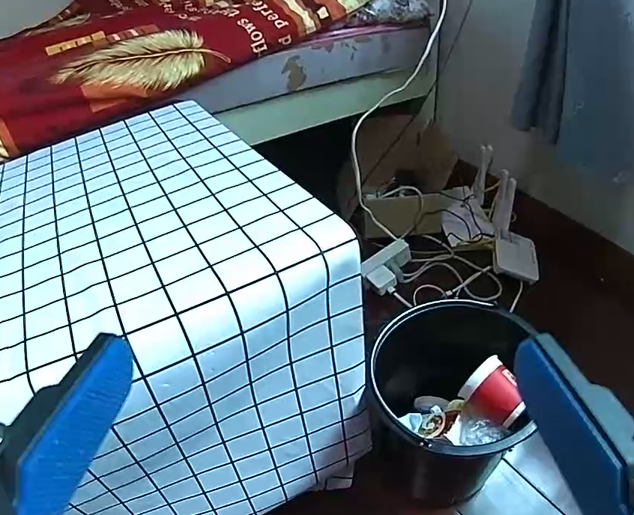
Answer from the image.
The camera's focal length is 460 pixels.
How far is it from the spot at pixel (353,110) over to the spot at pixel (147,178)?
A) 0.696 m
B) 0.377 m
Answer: A
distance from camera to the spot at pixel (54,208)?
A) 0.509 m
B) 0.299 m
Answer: A
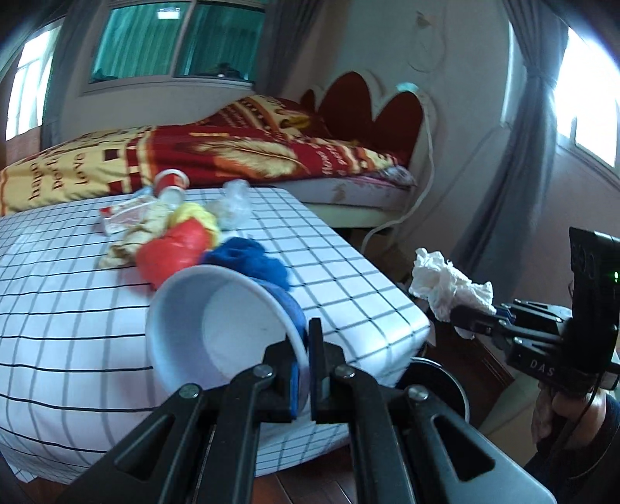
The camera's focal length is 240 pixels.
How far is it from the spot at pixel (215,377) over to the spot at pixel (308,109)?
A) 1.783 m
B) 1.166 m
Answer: A
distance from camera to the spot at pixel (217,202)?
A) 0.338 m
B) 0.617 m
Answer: A
